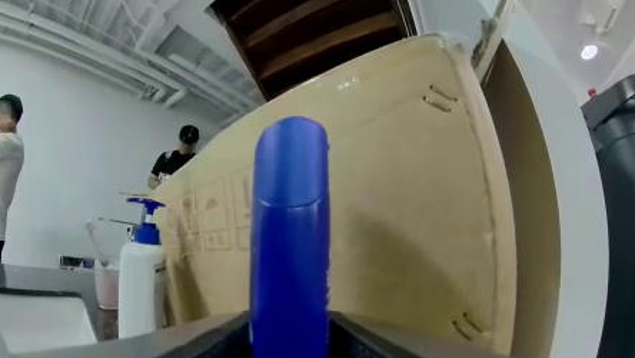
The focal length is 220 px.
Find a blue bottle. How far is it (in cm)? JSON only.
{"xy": [291, 300], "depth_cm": 6.8}
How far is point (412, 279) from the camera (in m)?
0.104
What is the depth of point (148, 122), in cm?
223.9
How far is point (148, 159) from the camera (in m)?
2.242
